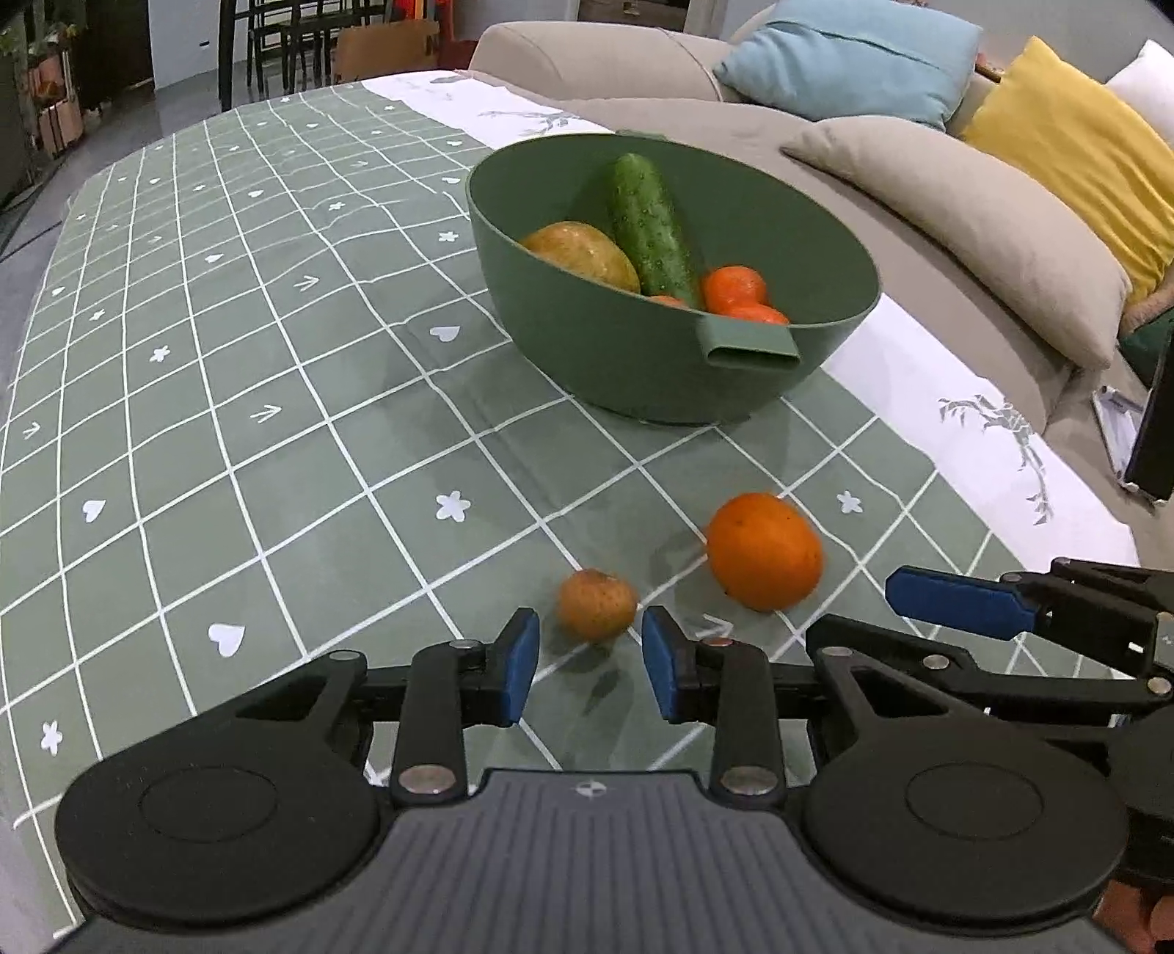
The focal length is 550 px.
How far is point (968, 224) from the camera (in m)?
0.40
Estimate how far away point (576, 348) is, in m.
0.20
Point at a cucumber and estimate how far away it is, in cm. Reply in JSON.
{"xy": [654, 224], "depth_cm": 25.7}
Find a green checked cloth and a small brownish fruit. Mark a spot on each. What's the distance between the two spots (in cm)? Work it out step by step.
Green checked cloth: at (221, 367), depth ≈ 23.0 cm
Small brownish fruit: at (596, 602), depth ≈ 16.2 cm
Difference in the image plane ≈ 21.4 cm
Depth difference = 23.0 − 16.2 = 6.8 cm
Distance = √(difference in the image plane² + depth difference²) = √(21.4² + 6.8²) = 22.5 cm
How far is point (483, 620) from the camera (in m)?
0.18
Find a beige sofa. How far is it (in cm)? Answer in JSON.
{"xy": [918, 192], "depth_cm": 43.0}
